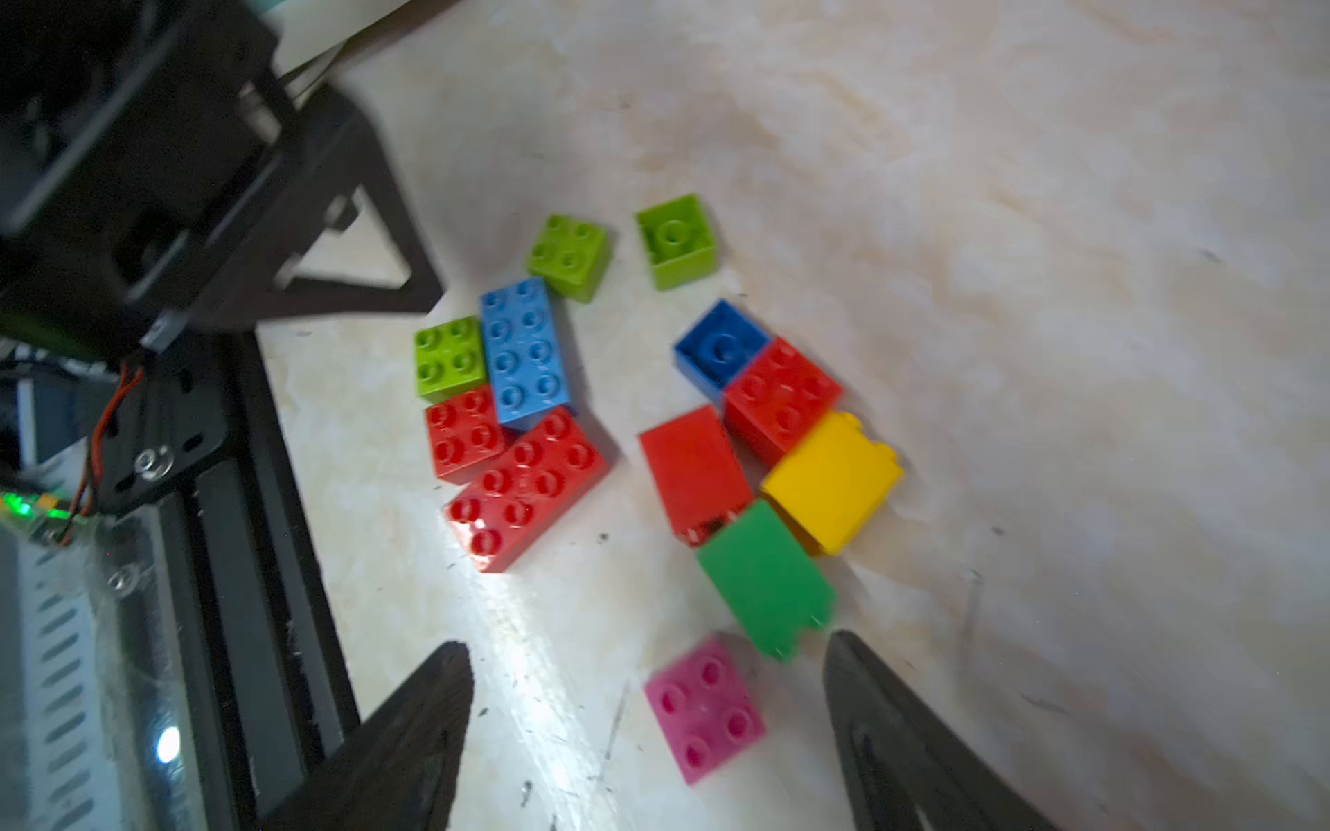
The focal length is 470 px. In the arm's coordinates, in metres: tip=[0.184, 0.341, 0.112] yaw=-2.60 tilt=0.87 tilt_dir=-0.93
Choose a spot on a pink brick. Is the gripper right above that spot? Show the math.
Pink brick: pixel (704, 708)
Going straight down, the gripper lands at: (679, 640)
Gap right in the picture ≈ 0.010 m
Gap up in the picture ≈ -0.019 m
Picture right, in the arm's axes = (cos(yaw), sin(yaw)) = (cos(-2.60), sin(-2.60)) = (-0.857, -0.516)
Picture up, in the arm's axes = (-sin(yaw), cos(yaw)) = (0.516, -0.857)
Move = gap right × picture right + gap up × picture up = 0.010 × (-0.857, -0.516) + (-0.019) × (0.516, -0.857) = (-0.018, 0.011) m
Target = tip + move = (0.184, 0.341) + (-0.018, 0.011) = (0.166, 0.352) m
Distance to move = √((-0.018)² + 0.011²) = 0.021 m
Lined up (within 0.02 m)? 0.021 ≥ 0.02, so no
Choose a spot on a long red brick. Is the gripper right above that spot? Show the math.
Long red brick: pixel (525, 487)
Going straight down, the gripper lands at: (679, 640)
Gap right in the picture ≈ -0.061 m
Gap up in the picture ≈ 0.053 m
Picture right, in the arm's axes = (cos(yaw), sin(yaw)) = (cos(-2.60), sin(-2.60)) = (-0.857, -0.516)
Picture up, in the arm's axes = (-sin(yaw), cos(yaw)) = (0.516, -0.857)
Move = gap right × picture right + gap up × picture up = -0.061 × (-0.857, -0.516) + 0.053 × (0.516, -0.857) = (0.080, -0.014) m
Target = tip + move = (0.184, 0.341) + (0.080, -0.014) = (0.264, 0.327) m
Distance to move = √(0.080² + (-0.014)²) = 0.081 m
Lined up (within 0.02 m)? 0.081 ≥ 0.02, so no
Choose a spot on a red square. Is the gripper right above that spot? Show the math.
Red square: pixel (465, 433)
Going straight down, the gripper lands at: (679, 640)
Gap right in the picture ≈ -0.091 m
Gap up in the picture ≈ 0.076 m
Picture right, in the arm's axes = (cos(yaw), sin(yaw)) = (cos(-2.60), sin(-2.60)) = (-0.857, -0.516)
Picture up, in the arm's axes = (-sin(yaw), cos(yaw)) = (0.516, -0.857)
Move = gap right × picture right + gap up × picture up = -0.091 × (-0.857, -0.516) + 0.076 × (0.516, -0.857) = (0.117, -0.018) m
Target = tip + move = (0.184, 0.341) + (0.117, -0.018) = (0.301, 0.323) m
Distance to move = √(0.117² + (-0.018)²) = 0.118 m
Lined up (within 0.02 m)? 0.118 ≥ 0.02, so no
